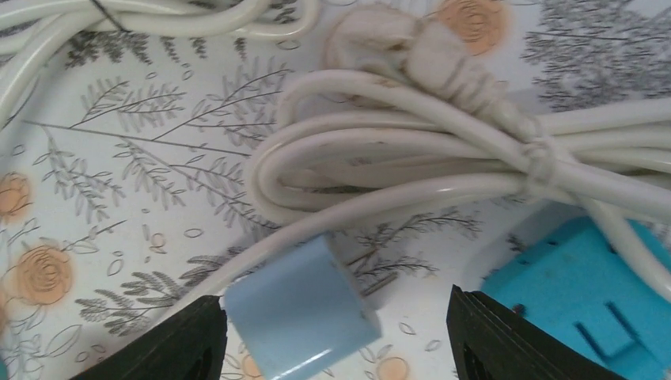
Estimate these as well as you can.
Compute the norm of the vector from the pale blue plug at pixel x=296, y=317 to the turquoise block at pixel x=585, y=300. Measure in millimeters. 99
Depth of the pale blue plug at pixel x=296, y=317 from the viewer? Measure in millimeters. 97
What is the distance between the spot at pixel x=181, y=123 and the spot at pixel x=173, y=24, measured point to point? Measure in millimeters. 39
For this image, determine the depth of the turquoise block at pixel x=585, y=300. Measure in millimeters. 116
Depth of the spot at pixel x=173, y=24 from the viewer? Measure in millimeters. 129
